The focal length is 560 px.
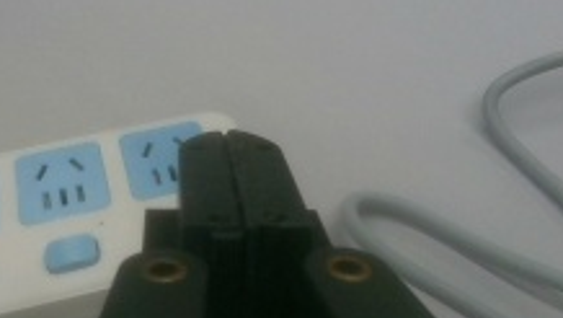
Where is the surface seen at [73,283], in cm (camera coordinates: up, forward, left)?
(-4.1, 17.8, 6.8)

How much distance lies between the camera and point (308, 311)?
0.073 metres

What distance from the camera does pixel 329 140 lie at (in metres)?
0.271

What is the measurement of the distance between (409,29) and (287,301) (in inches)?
10.74

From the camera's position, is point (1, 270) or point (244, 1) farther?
point (244, 1)

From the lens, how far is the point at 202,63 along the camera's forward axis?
29.7 centimetres

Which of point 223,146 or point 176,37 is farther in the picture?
point 176,37

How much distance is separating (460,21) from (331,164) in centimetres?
13.5

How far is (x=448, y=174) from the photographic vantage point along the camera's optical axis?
266 millimetres

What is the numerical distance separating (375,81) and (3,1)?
0.223 meters

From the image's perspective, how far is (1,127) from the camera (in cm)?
25.3

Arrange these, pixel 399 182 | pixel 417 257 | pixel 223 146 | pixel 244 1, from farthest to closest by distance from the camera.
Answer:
pixel 244 1
pixel 399 182
pixel 417 257
pixel 223 146

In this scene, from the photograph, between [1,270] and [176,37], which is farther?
[176,37]

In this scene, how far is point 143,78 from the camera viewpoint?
0.934 feet

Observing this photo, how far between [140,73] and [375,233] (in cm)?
14.2

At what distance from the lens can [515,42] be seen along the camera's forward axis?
0.331 m

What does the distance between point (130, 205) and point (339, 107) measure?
0.127 meters

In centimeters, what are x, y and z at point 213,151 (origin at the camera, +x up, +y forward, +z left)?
(0.2, 11.6, 1.4)

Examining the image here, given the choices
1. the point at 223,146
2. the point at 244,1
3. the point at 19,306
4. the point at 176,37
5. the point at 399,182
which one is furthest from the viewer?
the point at 244,1

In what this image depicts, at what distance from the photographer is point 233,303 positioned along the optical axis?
3.24 inches

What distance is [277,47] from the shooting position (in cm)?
31.0

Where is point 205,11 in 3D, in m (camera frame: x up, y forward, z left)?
(0.086, 0.325, 0.045)

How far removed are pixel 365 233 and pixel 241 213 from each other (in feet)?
0.482
